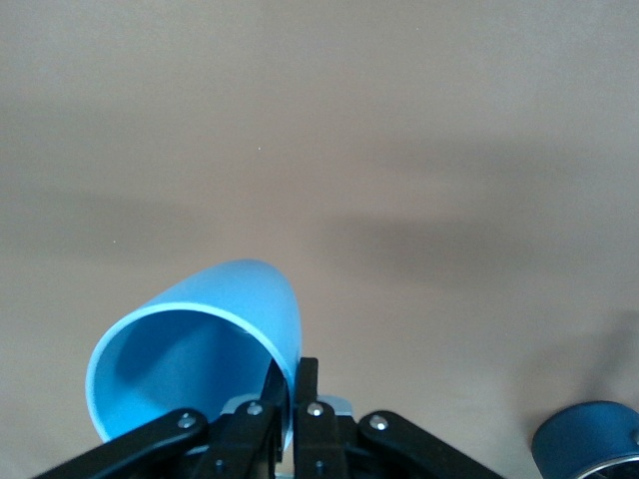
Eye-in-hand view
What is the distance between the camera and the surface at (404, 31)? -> 34.1 cm
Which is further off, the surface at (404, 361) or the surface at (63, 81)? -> the surface at (404, 361)
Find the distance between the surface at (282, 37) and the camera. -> 34.5 cm
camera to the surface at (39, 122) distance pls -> 38.1 cm
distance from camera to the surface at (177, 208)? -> 41.6 cm
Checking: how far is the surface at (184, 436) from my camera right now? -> 10.3 cm
